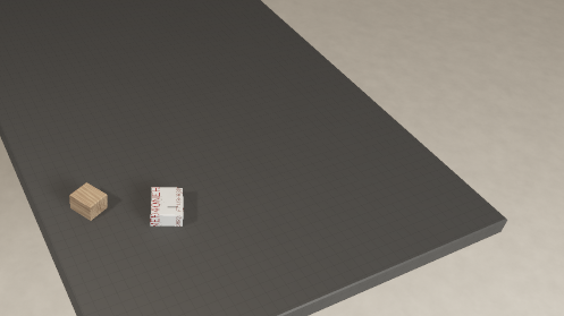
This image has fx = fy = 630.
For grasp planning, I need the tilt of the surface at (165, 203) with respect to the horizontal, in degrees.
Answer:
0
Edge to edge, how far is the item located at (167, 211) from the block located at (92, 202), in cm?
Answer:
5.9
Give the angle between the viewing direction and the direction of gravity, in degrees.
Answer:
50
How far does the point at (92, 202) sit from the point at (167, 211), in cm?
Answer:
9.8
